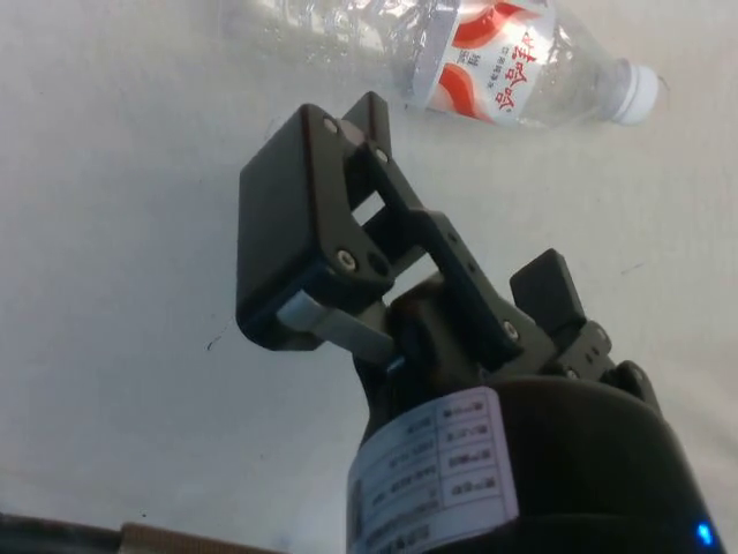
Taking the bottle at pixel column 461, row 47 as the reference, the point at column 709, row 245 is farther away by 0.140m.
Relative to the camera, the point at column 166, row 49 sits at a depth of 0.386m.
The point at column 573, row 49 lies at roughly 0.342m from the camera.
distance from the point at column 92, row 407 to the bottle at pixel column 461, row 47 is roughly 0.393m
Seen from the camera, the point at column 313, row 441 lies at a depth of 0.579m.
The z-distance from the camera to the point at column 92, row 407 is 0.547m.
